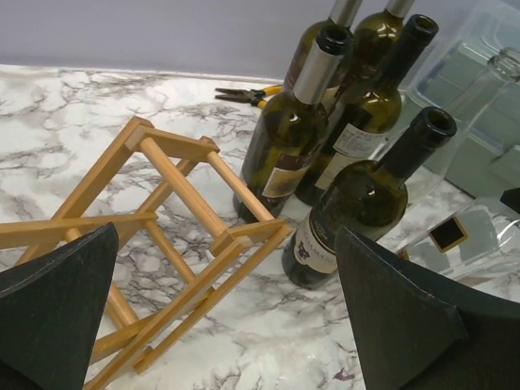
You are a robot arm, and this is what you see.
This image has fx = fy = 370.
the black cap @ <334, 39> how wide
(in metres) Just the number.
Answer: 0.030
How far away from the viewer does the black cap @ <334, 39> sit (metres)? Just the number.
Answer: 0.302
